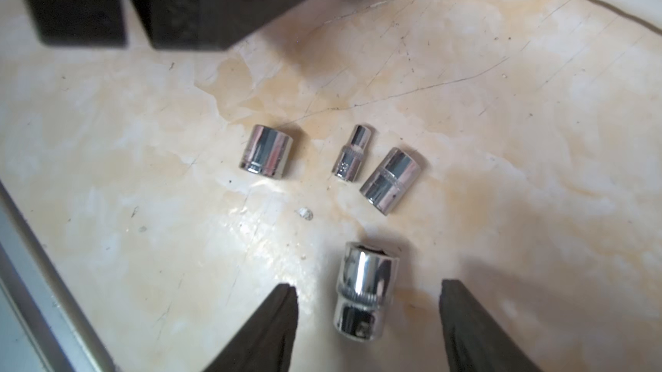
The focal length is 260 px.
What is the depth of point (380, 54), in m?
0.14
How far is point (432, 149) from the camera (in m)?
0.13
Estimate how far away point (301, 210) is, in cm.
12.9
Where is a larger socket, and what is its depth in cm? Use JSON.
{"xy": [365, 291], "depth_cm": 10.0}
